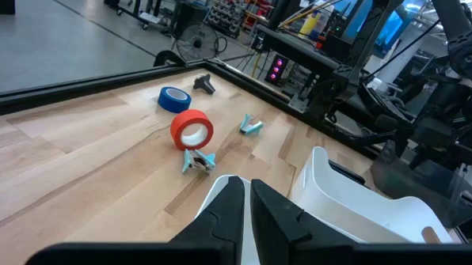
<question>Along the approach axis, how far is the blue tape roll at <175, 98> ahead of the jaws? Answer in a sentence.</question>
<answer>Projected onto the approach axis, the distance from the fingertips to the blue tape roll at <175, 98> comes to 37.7 cm.</answer>
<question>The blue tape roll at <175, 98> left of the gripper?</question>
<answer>yes</answer>
